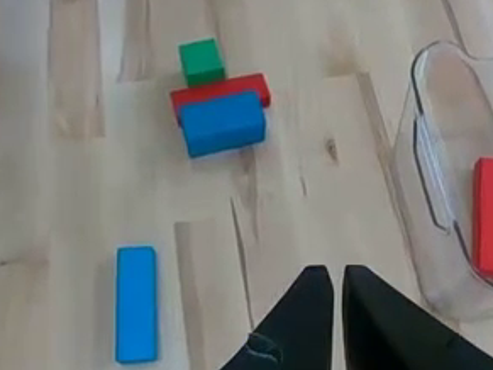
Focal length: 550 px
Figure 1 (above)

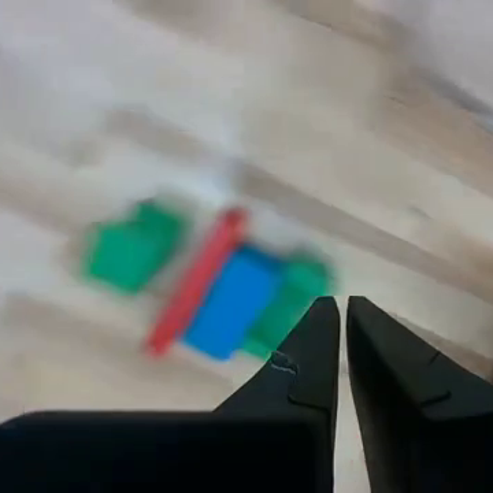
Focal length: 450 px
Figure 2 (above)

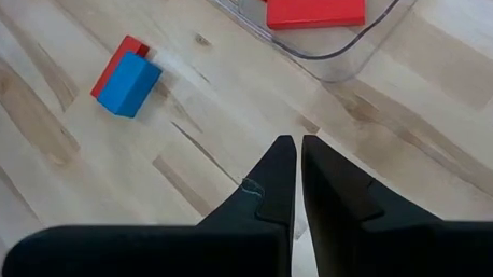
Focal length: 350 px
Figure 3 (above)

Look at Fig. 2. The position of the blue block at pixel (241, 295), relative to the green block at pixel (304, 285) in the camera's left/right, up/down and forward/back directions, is 3 cm left, 0 cm down and 0 cm back.
